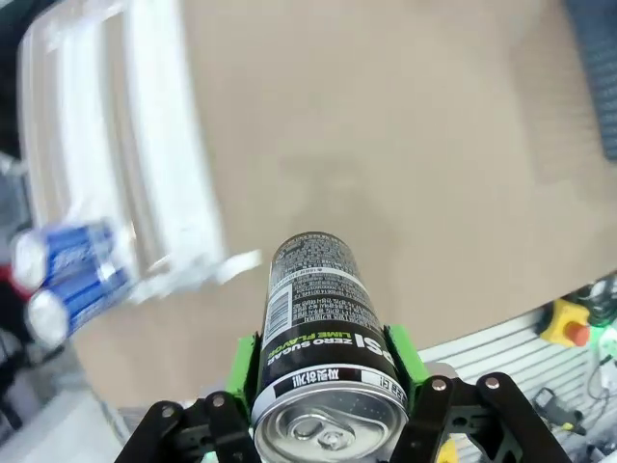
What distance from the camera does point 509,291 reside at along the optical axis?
1.270 feet

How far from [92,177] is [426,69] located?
41.4cm

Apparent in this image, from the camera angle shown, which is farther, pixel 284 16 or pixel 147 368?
pixel 147 368

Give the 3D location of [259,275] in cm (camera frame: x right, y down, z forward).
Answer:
(-5.5, 4.3, 38.8)

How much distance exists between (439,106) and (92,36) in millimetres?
444

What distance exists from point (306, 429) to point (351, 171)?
0.30 meters

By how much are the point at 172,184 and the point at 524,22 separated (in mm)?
490

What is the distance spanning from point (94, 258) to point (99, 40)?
0.28 m

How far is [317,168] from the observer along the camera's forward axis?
0.37m

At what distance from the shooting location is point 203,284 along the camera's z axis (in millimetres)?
389

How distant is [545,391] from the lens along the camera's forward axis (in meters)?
0.55

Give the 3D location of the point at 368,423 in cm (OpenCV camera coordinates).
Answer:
(1.9, 6.0, 10.0)

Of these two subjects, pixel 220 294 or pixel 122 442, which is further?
pixel 122 442

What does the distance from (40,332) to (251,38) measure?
37.8 centimetres

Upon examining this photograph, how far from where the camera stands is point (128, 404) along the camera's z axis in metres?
0.42

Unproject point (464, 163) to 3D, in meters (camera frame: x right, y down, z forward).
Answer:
(0.177, -0.084, 0.366)

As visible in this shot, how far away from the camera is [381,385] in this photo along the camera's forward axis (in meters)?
0.10

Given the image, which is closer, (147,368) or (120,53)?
(120,53)

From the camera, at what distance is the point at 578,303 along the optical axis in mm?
493

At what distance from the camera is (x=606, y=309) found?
1.637ft

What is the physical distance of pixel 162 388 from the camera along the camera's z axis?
1.357 ft
